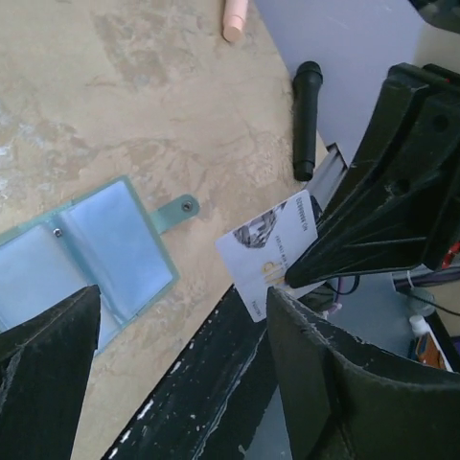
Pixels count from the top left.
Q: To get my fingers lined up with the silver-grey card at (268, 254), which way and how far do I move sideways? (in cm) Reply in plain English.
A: Laterally, the silver-grey card at (268, 254) lies away from the gripper tips by 4.4 cm right.
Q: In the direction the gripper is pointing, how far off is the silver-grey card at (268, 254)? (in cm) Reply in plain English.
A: Along the tool axis, the silver-grey card at (268, 254) sits beyond the tool tip by 4.4 cm.
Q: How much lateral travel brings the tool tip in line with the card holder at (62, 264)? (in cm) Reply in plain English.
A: The side-to-side move that centers the gripper on the card holder at (62, 264) is 8.8 cm left.
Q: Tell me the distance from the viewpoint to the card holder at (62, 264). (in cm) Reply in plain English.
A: The depth at the card holder at (62, 264) is 25.7 cm.
